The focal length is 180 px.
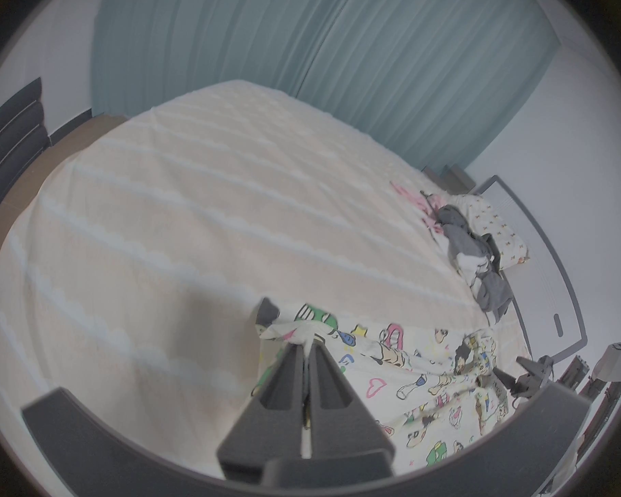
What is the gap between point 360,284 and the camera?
0.23m

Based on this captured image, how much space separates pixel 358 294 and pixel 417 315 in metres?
0.12

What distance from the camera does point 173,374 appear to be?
0.09 metres

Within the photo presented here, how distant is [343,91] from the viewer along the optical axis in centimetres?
89.9

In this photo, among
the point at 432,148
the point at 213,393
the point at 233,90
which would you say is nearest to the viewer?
the point at 213,393

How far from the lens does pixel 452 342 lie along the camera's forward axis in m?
0.23

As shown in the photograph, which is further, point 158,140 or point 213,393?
point 158,140

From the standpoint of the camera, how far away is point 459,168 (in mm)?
1368

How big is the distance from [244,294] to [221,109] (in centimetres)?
48.5

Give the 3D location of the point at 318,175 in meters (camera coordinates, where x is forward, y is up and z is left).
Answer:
(0.336, 0.144, -0.016)

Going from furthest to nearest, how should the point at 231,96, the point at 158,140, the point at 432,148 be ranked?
1. the point at 432,148
2. the point at 231,96
3. the point at 158,140

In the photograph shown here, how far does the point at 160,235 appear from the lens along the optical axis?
14.3 cm

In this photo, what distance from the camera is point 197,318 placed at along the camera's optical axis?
0.407 ft

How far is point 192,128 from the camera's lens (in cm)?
26.2

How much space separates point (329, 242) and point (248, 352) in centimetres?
16.8

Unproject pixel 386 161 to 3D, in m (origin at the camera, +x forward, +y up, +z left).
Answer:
(0.707, 0.385, -0.338)

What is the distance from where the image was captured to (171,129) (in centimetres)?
23.7

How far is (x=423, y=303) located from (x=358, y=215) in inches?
7.70

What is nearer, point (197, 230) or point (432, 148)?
point (197, 230)

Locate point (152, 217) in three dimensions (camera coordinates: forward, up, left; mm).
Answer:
(146, 33, 168)

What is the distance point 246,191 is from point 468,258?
58.2 centimetres

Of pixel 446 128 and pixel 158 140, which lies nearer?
pixel 158 140

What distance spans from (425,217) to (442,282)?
257mm
